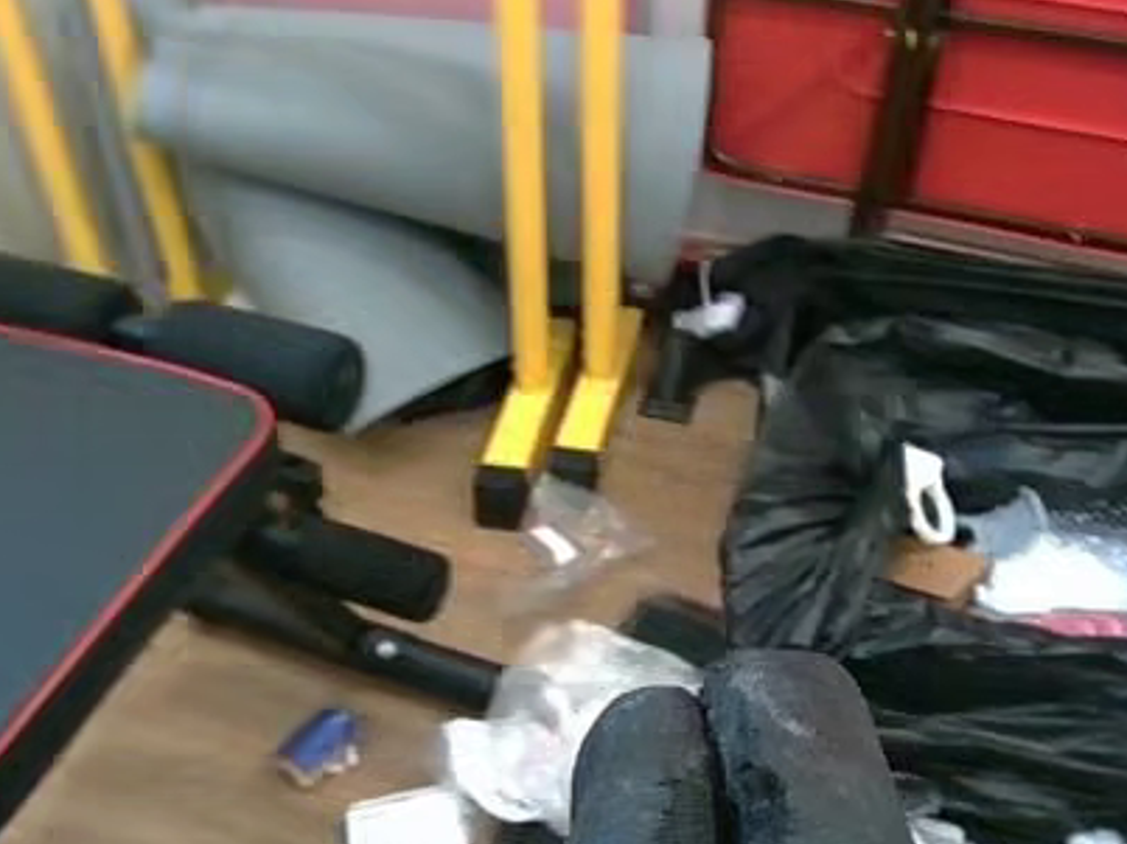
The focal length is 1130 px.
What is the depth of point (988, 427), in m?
0.964
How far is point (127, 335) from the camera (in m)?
0.607
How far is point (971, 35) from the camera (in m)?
1.077
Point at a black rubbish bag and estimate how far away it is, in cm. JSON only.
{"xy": [1044, 733], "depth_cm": 82.4}
